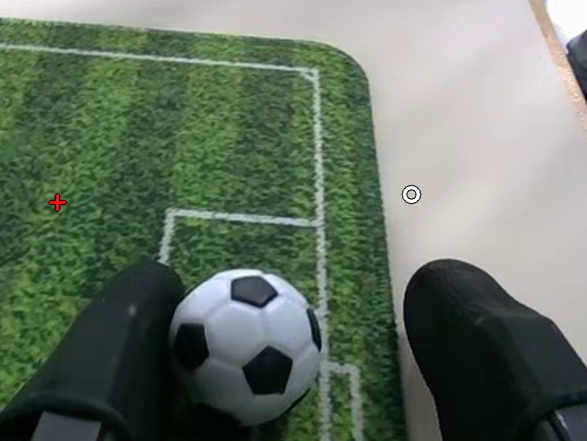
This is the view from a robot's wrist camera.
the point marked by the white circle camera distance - 13.7 centimetres
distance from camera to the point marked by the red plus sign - 12.6 centimetres
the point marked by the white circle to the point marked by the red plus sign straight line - 7.5 centimetres
